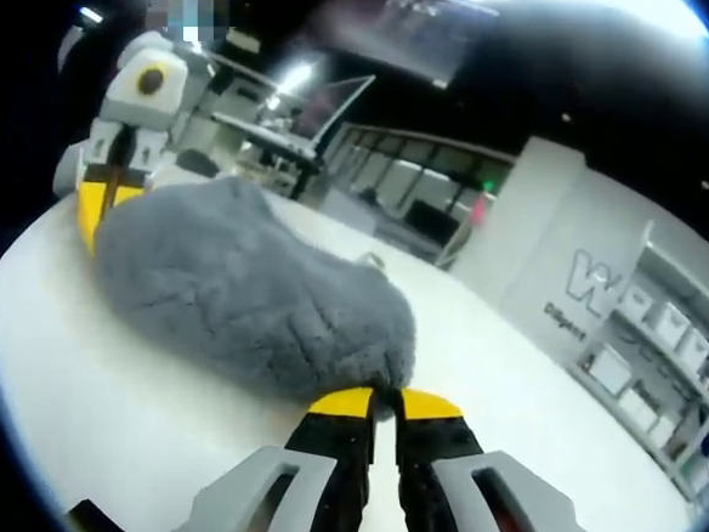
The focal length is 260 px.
am i right that pixel column 567, row 318 is further from camera than pixel column 391, row 193
Answer: No
I'd like the distance from the camera to pixel column 554, row 101. A rough figure will do.
Answer: Approximately 5 ft
between pixel column 319, row 419 and pixel column 546, row 154 which is further from camera
Answer: Pixel column 546, row 154
I need to know: is pixel column 318, row 306 over 0.7 ft from the camera?
Answer: No
Find the distance between pixel column 435, row 218 and the camera. A rough figure will do.
Answer: Approximately 11 ft
